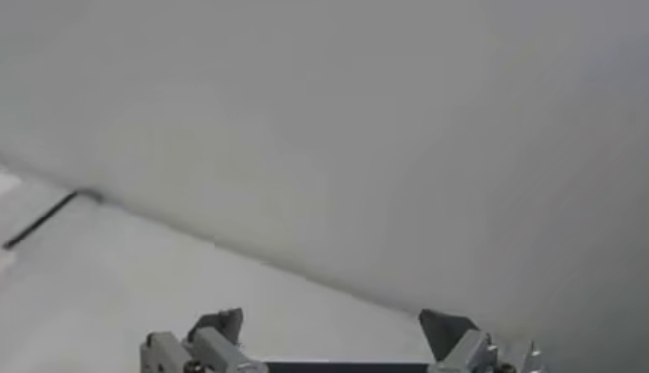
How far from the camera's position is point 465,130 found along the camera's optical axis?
47.7cm

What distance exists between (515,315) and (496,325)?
25 millimetres

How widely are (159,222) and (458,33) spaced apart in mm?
397

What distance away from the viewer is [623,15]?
1.328 ft

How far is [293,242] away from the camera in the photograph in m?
0.585

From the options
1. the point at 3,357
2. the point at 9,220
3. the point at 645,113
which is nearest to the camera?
the point at 3,357

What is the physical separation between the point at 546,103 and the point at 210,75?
0.356 meters

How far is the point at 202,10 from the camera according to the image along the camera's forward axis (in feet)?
1.700

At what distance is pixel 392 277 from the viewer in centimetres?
56.4

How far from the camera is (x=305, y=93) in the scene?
51.6cm

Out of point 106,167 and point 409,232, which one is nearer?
point 409,232

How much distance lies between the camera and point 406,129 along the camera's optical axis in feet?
1.620

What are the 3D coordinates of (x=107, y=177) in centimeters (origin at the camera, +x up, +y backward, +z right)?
(1.1, -60.7, -28.5)

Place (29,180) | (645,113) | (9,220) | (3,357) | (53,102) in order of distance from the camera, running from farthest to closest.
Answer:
(53,102), (29,180), (9,220), (645,113), (3,357)

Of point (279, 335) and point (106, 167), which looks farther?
point (106, 167)

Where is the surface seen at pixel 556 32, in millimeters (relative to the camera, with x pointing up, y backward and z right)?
(136, -424, 205)

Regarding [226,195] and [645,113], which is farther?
[226,195]

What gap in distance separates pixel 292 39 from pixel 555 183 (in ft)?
1.005

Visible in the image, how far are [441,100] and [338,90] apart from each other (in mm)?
107

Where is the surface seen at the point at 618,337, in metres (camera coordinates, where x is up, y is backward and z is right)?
(-0.165, -0.508, 0.320)

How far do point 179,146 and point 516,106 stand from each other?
388 mm

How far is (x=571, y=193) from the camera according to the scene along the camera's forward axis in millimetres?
469

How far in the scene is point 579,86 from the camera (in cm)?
43.4
